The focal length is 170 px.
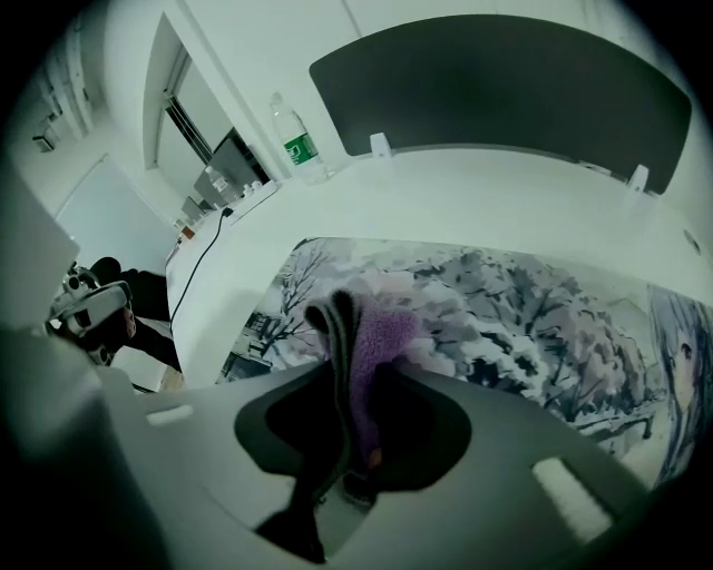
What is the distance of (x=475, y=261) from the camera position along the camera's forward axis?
5.24 inches

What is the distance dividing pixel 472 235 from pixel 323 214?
0.225m

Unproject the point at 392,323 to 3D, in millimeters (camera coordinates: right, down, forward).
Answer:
(21, 26, 97)

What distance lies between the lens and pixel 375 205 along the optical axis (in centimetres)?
23.3

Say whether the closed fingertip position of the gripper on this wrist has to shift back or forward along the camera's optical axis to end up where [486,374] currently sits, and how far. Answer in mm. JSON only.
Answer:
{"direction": "back", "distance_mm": 21}

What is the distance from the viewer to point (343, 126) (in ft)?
1.003

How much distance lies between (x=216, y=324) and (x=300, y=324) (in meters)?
0.176

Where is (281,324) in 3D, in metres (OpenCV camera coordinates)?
(-0.082, 0.049, 0.170)

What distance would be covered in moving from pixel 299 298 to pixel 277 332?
0.043m

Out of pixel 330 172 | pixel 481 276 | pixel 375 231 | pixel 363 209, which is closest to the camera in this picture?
pixel 481 276

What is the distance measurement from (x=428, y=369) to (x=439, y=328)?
3.0 centimetres

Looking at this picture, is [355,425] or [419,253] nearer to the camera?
[355,425]

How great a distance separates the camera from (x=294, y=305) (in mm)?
179

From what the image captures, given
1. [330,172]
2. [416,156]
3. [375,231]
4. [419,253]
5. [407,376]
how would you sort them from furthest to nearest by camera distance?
1. [330,172]
2. [416,156]
3. [375,231]
4. [419,253]
5. [407,376]

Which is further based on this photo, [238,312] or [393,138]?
[393,138]

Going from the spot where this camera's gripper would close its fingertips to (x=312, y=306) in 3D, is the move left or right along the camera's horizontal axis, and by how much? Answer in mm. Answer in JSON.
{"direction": "left", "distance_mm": 21}

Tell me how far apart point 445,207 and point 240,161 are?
0.755m

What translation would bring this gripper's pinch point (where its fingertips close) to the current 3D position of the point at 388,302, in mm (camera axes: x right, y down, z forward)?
(34, -33, 36)

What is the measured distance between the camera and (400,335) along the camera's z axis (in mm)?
96

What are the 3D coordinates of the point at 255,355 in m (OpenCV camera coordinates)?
(-0.111, 0.084, 0.158)

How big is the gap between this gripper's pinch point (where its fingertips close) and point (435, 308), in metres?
0.077

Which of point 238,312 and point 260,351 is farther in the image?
point 238,312

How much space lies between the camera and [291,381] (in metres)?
0.069

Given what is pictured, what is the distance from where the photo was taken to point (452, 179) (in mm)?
211

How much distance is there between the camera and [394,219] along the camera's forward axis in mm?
200

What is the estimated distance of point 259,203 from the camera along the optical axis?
0.501 m

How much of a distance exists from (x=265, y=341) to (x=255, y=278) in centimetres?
11.7
